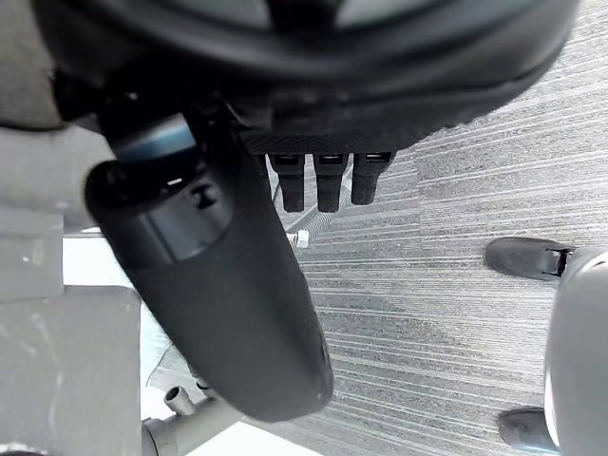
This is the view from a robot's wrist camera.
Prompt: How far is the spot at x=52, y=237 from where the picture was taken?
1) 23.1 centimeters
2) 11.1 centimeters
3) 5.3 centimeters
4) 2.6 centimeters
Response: 2

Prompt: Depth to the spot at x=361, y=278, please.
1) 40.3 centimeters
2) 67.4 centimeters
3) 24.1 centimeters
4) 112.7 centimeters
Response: 2

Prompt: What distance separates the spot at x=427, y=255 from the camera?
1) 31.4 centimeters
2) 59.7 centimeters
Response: 2

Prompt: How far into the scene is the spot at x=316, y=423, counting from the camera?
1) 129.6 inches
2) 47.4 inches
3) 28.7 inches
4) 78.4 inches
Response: 3

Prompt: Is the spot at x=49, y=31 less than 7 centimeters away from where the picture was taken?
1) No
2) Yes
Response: 2

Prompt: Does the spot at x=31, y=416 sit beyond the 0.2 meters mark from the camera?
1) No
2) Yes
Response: 1

